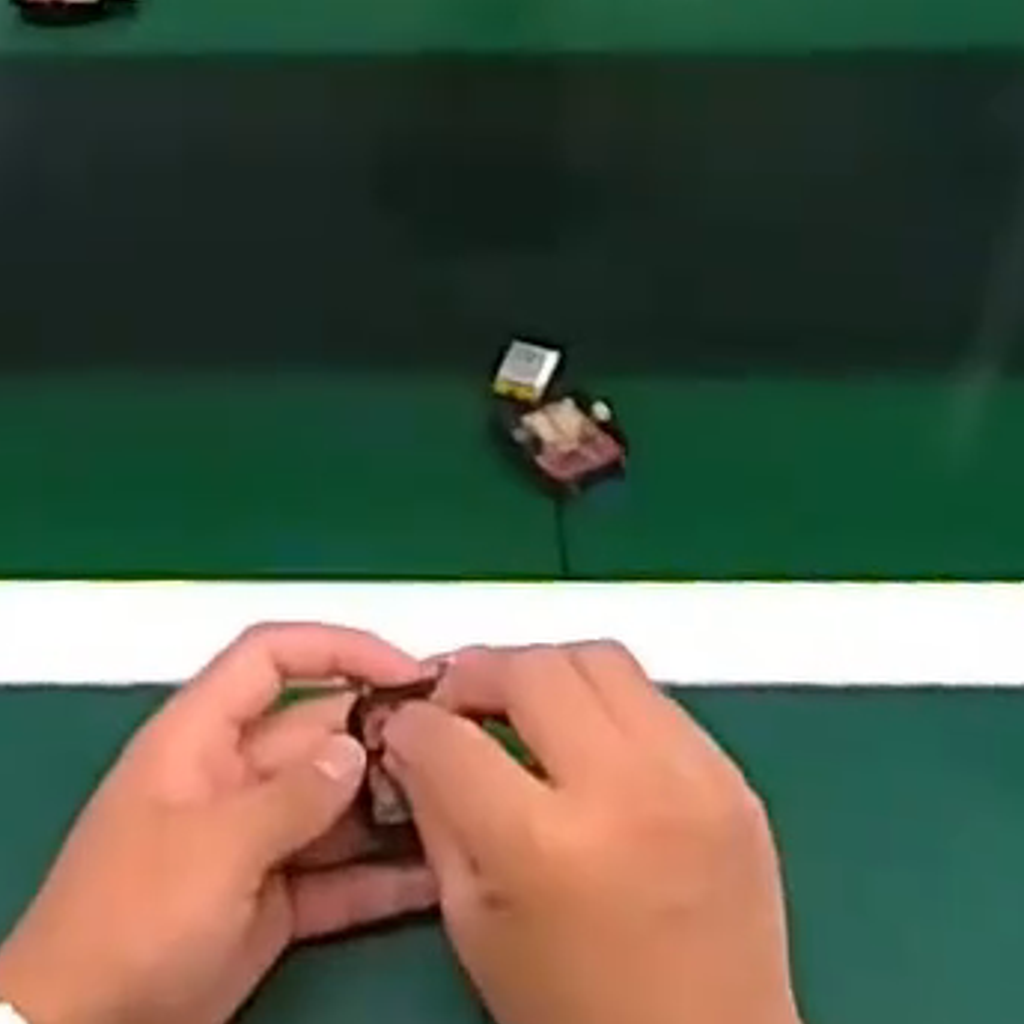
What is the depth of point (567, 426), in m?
0.640
